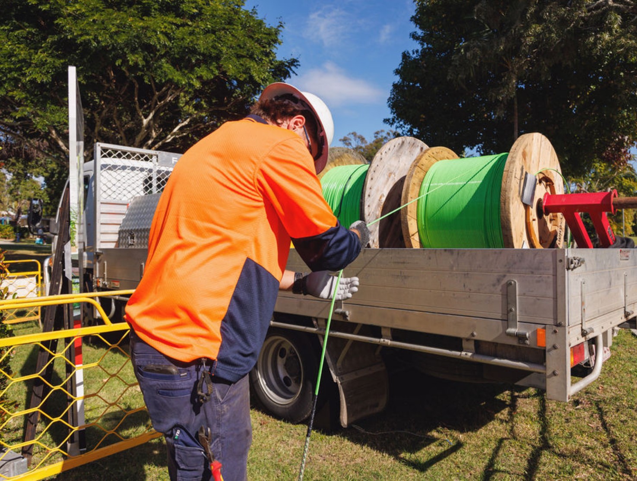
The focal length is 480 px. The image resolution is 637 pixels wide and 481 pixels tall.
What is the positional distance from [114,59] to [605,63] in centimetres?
1439

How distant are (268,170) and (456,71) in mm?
14289

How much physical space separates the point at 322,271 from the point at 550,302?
1.31 metres

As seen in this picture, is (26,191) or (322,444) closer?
(322,444)

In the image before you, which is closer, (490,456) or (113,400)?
(490,456)

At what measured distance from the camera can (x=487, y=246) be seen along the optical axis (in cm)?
401

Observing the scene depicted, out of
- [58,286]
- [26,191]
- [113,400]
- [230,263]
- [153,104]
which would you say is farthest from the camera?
[26,191]

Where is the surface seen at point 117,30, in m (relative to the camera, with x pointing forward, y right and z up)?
(13.73, -5.78, 6.04)

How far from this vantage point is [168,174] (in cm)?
814

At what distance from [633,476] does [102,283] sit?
6.47 metres

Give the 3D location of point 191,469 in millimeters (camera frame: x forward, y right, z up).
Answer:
(1810, -482, -868)

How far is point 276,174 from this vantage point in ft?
5.99

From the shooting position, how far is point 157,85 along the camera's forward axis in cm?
1725

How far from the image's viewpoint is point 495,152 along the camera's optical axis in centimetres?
1680

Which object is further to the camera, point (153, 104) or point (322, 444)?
point (153, 104)

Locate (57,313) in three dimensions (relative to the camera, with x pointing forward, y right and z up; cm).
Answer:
(404, -222, -62)

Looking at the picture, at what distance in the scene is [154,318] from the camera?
72.4 inches

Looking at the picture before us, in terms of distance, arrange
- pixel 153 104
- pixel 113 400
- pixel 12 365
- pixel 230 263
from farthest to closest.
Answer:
1. pixel 153 104
2. pixel 12 365
3. pixel 113 400
4. pixel 230 263

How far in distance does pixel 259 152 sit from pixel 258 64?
16.0 metres

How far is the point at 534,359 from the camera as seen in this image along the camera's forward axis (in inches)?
112

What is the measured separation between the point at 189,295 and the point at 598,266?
9.35 ft

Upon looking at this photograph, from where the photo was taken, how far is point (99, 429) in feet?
15.3

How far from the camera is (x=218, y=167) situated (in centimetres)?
185
